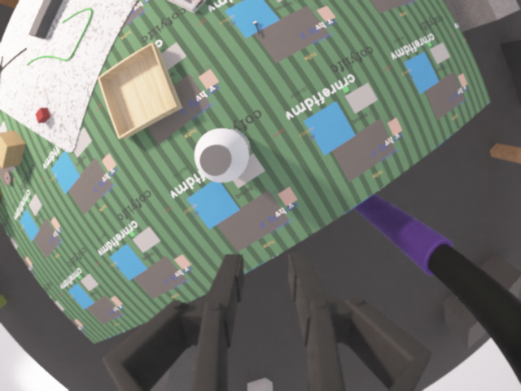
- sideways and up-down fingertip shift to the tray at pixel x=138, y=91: 20.3 centimetres left; 16.8 centimetres up.
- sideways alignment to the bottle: 4.2 centimetres left.
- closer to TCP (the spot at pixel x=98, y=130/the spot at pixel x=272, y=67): The spot at pixel x=272, y=67.
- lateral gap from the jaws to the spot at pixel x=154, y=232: 19.6 centimetres left.
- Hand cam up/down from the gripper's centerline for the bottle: Up.
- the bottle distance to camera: 21.9 centimetres.
